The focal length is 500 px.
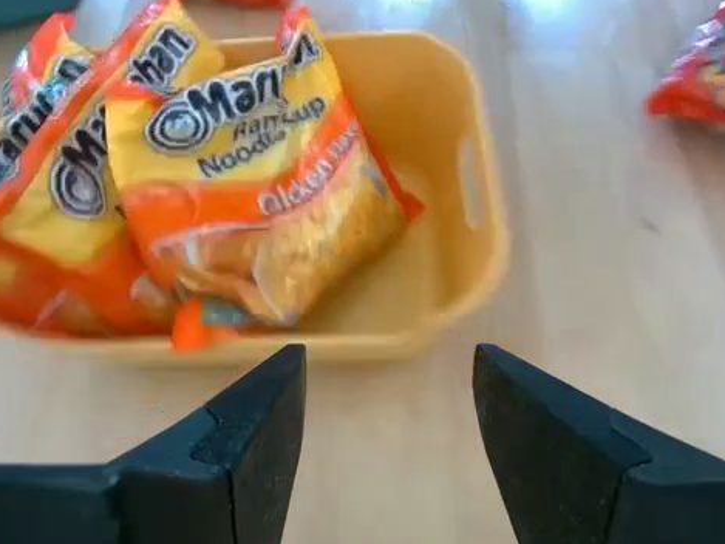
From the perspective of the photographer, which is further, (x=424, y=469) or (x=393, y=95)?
(x=393, y=95)

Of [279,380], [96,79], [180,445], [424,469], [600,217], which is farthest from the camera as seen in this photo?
[600,217]

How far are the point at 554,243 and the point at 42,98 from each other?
0.244 meters

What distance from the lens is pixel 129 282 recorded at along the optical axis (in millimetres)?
189

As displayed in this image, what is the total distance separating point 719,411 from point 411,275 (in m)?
0.150

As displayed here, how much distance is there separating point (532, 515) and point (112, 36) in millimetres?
405

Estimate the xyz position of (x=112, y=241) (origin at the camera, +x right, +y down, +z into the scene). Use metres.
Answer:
(-0.093, -0.011, 0.182)

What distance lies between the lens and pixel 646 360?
0.782 feet

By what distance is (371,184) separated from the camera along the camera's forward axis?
0.230 metres

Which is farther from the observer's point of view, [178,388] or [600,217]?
[600,217]

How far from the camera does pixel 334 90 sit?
0.728 feet

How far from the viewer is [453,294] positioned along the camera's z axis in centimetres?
24.4

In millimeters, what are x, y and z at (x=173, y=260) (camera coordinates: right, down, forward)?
(-70, -4, 181)

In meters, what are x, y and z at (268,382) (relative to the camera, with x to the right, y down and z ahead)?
(-0.016, 0.019, 0.084)

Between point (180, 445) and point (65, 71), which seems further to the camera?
point (65, 71)

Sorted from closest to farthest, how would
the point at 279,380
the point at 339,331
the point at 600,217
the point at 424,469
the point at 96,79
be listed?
the point at 279,380, the point at 96,79, the point at 424,469, the point at 339,331, the point at 600,217

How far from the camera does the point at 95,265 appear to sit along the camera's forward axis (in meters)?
0.181

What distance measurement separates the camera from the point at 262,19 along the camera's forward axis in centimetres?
36.2

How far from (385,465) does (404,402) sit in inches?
1.15

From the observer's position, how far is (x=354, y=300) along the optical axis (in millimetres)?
252

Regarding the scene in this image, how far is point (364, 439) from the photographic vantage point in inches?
8.75

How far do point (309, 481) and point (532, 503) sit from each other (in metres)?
0.153

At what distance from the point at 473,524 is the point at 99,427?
171 millimetres
